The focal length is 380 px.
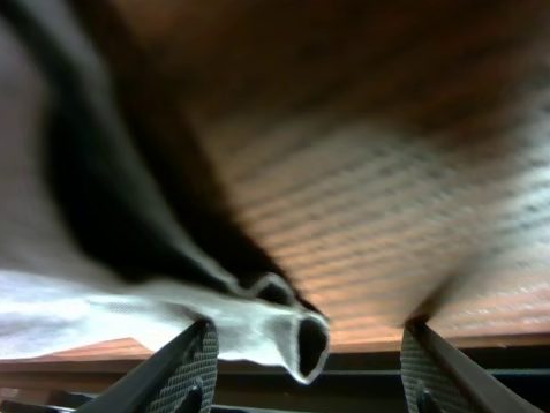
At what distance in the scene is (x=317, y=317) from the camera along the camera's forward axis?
0.09 metres

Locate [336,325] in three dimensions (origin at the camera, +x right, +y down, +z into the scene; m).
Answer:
(0.017, 0.032, 0.101)

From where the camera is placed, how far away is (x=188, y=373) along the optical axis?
81mm

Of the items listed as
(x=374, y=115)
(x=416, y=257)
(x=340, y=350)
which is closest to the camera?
(x=374, y=115)

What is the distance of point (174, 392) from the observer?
0.07 metres

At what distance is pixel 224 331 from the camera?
0.10 meters

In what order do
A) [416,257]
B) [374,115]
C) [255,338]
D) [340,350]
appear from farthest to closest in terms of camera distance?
[340,350], [255,338], [416,257], [374,115]

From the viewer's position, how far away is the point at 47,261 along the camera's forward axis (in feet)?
0.23

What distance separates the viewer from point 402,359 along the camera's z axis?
0.314ft

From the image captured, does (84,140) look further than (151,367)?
No

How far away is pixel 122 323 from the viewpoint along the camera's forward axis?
4.43 inches

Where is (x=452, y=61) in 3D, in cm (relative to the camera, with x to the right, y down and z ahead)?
(1.6, -1.3, 3.2)

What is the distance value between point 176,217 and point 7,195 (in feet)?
0.08

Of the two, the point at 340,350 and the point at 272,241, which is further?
the point at 340,350

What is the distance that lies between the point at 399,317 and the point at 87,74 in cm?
7.9

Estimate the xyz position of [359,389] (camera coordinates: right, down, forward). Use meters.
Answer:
(0.028, 0.060, 0.121)

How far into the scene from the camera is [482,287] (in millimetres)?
67

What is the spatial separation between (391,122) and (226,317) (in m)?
0.07

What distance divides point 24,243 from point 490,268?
0.08 metres

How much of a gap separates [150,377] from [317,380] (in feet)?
0.27

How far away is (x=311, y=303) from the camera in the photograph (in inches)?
3.48

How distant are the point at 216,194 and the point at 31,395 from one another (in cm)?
32.8

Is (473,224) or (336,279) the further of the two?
(336,279)
